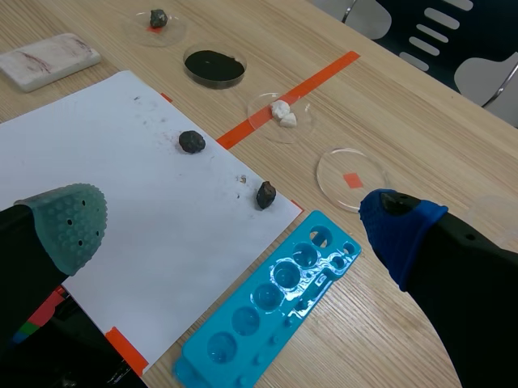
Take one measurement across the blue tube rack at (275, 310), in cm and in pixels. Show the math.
Real size ≈ 5.0 cm
Edges: (240, 286), (291, 335)
Size in the image = √((291 − 240)² + (335 − 286)²) = 71 px
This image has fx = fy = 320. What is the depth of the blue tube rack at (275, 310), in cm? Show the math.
Depth = focal length × real size ÷ size in the image = 320 × 5.0 ÷ 71 = 22.5 cm
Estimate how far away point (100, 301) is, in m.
0.27
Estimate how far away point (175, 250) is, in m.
0.30
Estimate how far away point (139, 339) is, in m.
0.26
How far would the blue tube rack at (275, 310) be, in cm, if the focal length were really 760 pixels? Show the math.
Depth = focal length × real size ÷ size in the image = 760 × 5.0 ÷ 71 = 53.5 cm
